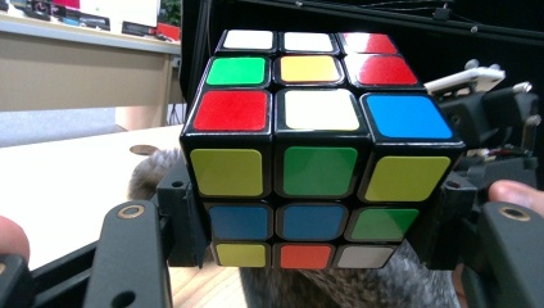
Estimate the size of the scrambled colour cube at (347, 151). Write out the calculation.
Real size ≈ 6.3 cm
Endpoints: (182, 147), (459, 154)
Apparent size = √((459 − 182)² + (154 − 147)²) = 277 px
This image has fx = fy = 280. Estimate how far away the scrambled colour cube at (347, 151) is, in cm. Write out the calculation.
Depth = focal length × real size / apparent size = 280 × 6.3 / 277 = 6.4 cm
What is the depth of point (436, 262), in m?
0.074
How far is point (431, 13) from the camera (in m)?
1.013
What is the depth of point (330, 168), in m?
0.068
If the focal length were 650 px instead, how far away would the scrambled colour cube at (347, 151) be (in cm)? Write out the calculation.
Depth = focal length × real size / apparent size = 650 × 6.3 / 277 = 14.8 cm
